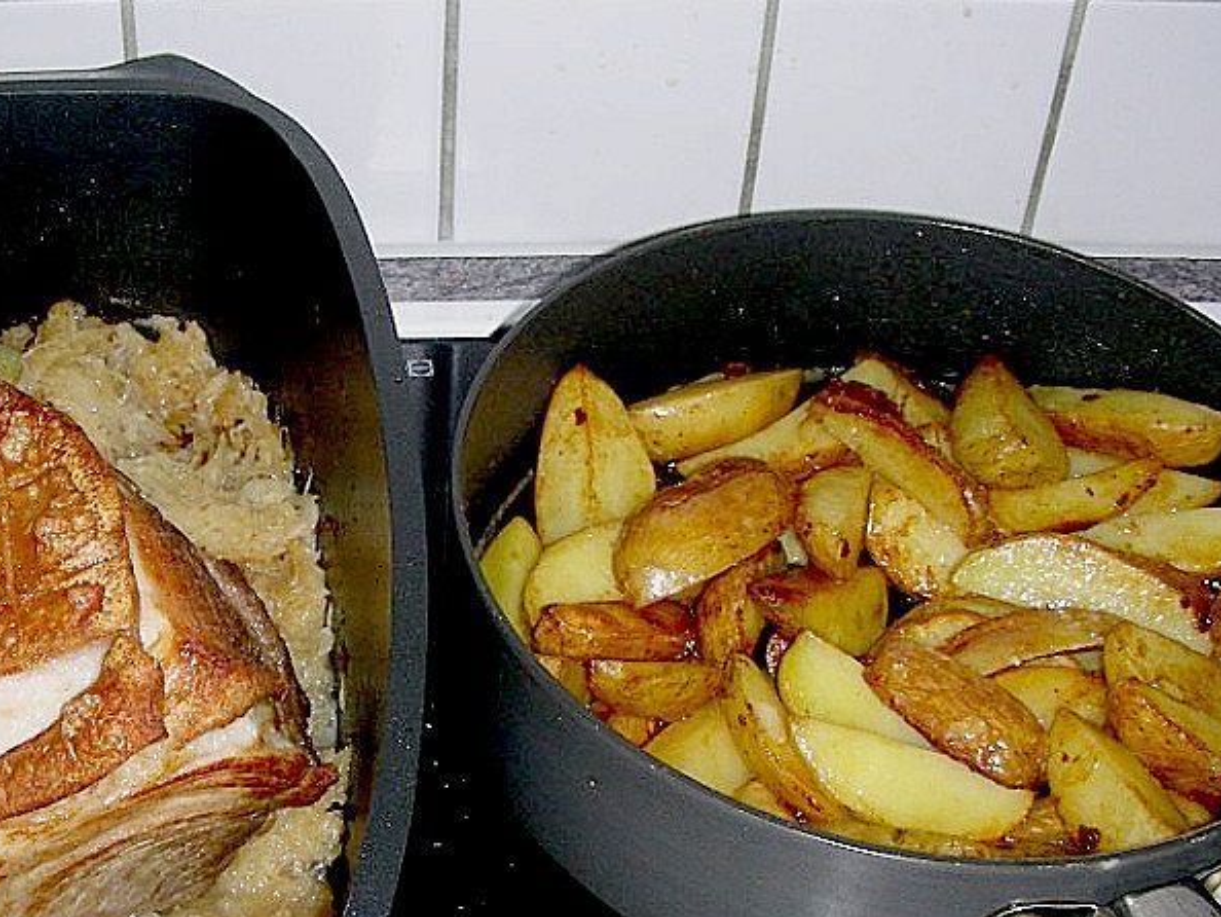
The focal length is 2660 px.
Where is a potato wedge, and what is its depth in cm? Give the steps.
Position in the image: (1082, 582)
Endpoints: (967, 554), (1199, 613)
Size in pixels = √((1199 − 967)² + (613 − 554)²) = 239 px
Real size ≈ 8.6 cm
Distance = focal length × real size / size in pixels = 2660 × 8.6 / 239 = 95.7 cm
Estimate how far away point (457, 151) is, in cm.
112.9
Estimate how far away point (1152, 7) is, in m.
1.09
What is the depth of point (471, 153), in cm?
113.0
